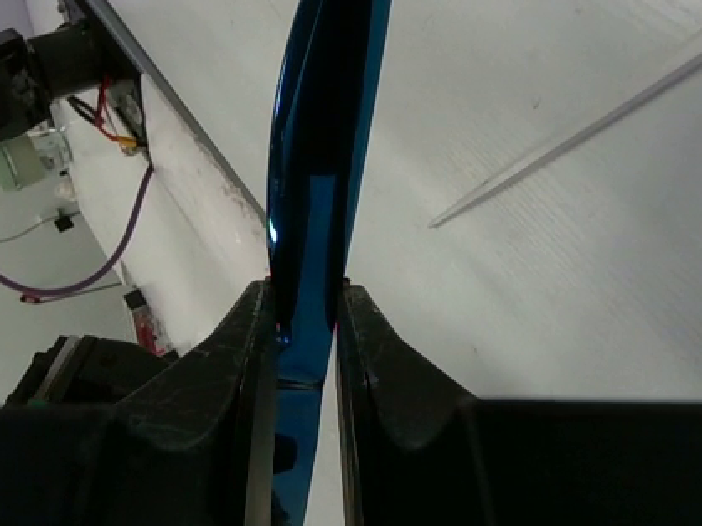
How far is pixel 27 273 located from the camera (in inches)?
108.31

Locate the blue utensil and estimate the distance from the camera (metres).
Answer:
(322, 141), 0.114 metres

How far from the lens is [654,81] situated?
179mm

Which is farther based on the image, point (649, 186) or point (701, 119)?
point (649, 186)

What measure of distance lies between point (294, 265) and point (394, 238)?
0.194 metres

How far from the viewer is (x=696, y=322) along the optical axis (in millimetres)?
204

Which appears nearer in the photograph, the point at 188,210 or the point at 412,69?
the point at 412,69

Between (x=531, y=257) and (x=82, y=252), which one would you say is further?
(x=82, y=252)

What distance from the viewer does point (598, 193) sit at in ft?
0.694

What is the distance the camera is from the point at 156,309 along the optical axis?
0.960m

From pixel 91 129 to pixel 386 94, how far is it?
655 millimetres

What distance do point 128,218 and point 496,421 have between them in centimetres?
87.9

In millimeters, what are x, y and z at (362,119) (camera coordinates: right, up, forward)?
(2, 25, 112)

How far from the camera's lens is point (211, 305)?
671 mm

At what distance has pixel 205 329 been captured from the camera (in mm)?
745

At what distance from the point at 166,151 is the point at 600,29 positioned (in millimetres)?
457

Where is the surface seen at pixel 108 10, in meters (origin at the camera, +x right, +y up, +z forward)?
(-0.217, 0.225, 0.559)

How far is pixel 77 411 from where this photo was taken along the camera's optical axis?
3.6cm
